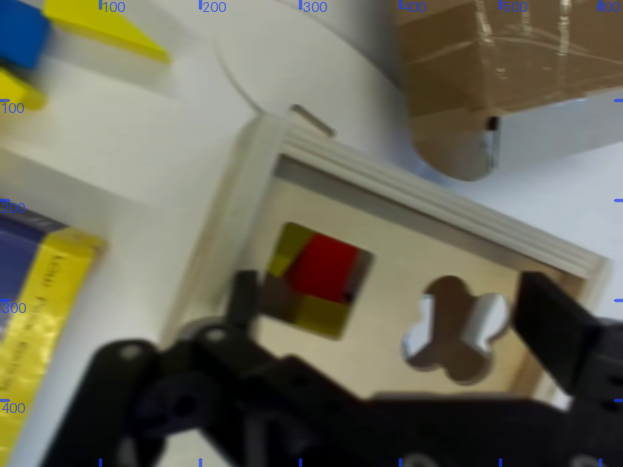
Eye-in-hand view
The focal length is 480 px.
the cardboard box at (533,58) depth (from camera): 25 centimeters
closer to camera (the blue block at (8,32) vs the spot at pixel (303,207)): the spot at pixel (303,207)
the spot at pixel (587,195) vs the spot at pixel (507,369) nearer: the spot at pixel (507,369)
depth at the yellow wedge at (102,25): 23 centimeters
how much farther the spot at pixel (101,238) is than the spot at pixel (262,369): 17 centimeters
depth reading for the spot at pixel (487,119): 25 centimeters
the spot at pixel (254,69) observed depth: 27 centimeters
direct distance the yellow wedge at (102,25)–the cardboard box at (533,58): 22 centimeters
